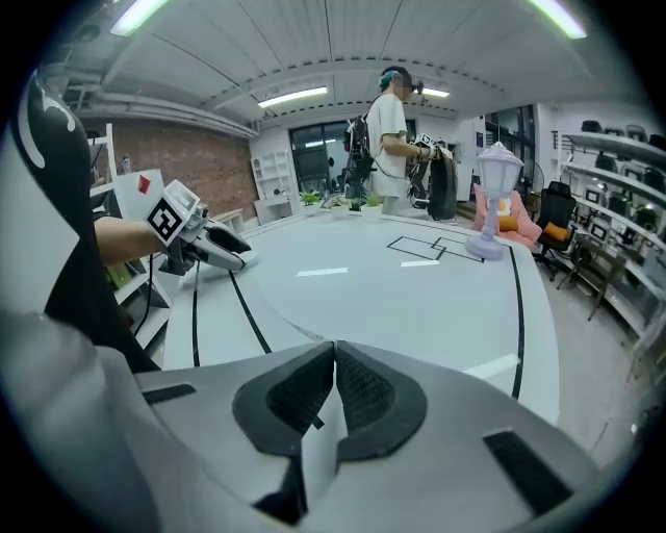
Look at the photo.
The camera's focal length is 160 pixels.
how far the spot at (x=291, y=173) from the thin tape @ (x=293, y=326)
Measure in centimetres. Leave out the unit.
458
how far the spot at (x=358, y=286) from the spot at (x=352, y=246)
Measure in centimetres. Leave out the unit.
13
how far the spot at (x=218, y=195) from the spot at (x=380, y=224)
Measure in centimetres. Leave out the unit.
354
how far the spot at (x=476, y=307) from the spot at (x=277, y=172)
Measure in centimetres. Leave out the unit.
465
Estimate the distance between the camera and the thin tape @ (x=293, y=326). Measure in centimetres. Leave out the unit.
16
